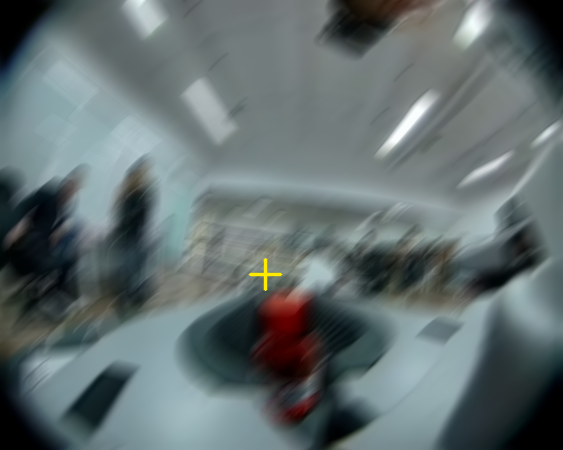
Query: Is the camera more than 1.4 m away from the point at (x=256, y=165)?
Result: Yes.
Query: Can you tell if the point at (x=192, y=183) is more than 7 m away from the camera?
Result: No.
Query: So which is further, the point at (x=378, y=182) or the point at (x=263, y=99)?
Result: point at (x=378, y=182)
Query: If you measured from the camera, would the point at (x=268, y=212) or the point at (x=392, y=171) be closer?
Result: point at (x=392, y=171)
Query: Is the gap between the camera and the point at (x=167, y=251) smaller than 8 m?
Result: Yes.
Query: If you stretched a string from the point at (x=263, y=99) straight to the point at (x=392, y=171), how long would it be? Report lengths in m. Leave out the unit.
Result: 3.70
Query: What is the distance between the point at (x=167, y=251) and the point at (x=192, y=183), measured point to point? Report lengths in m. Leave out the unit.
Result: 1.94
